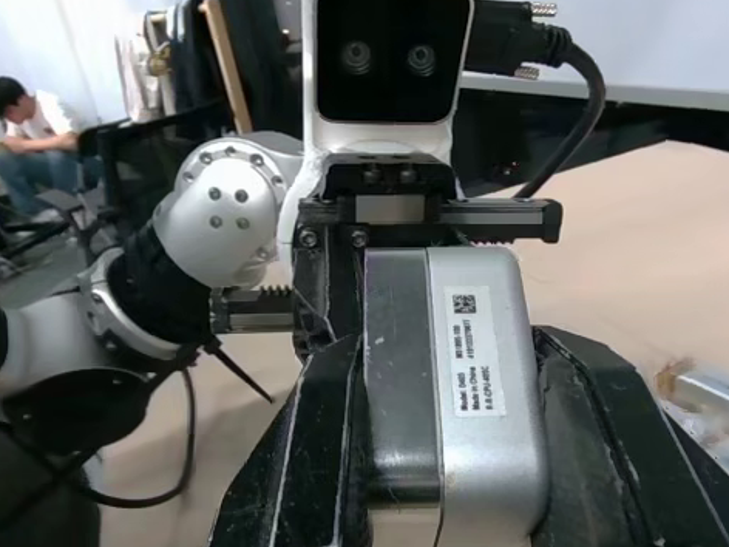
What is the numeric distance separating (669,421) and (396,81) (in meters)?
0.126

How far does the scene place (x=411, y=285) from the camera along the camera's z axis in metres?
0.098

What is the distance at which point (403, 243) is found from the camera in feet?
0.563

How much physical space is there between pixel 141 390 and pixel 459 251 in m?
0.259

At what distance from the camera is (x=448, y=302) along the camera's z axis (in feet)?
0.311

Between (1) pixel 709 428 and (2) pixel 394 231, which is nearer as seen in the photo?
(2) pixel 394 231

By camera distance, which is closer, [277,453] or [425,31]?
[277,453]

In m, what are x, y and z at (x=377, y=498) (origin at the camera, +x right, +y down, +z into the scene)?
(0.002, 0.029, 0.076)

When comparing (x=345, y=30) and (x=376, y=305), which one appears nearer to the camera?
(x=376, y=305)

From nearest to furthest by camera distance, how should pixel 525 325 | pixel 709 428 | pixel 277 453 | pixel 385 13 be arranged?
pixel 277 453, pixel 525 325, pixel 385 13, pixel 709 428

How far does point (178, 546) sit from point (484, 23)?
0.304 m

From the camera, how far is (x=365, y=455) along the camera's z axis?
0.073 meters

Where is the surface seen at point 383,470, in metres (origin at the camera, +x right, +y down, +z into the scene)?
(0.002, 0.025, 0.077)

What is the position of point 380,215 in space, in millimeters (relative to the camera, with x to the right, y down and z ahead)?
(5, -16, 172)

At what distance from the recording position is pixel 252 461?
6.7 cm

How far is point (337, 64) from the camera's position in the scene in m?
0.165

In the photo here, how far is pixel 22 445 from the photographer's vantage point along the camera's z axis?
30.5 centimetres

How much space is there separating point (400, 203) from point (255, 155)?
0.363ft

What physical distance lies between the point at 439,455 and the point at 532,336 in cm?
2.5

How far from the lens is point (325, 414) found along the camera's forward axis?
0.072 metres

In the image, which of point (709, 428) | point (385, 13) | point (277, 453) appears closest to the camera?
point (277, 453)

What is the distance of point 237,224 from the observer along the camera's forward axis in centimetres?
26.4

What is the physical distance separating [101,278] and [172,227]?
0.054 meters
